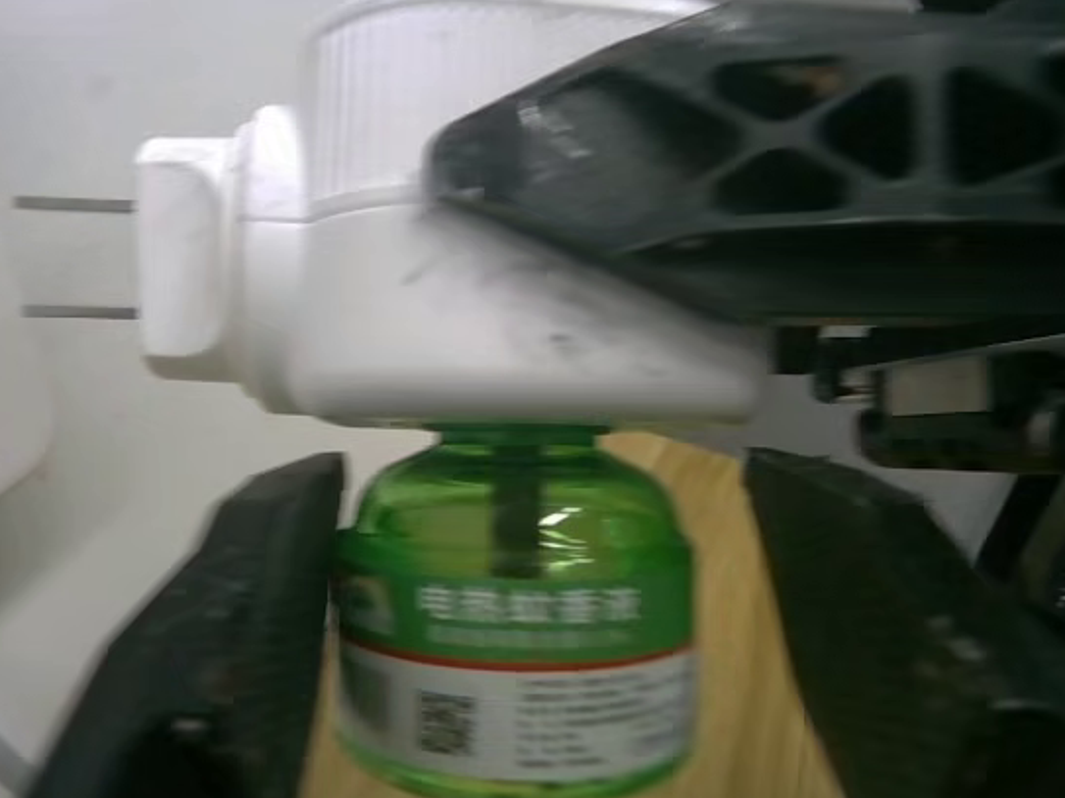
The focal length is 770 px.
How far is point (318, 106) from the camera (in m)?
0.076
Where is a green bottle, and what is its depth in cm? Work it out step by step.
Location: (516, 567)
Endpoints: (338, 616), (691, 616)
Apparent size = 691 - 338 = 353 px
Actual size ~ 3.9 cm
Distance = focal length * actual size / apparent size = 770 * 3.9 / 353 = 8.5 cm
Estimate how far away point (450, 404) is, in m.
0.074
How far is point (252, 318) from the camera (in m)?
0.078
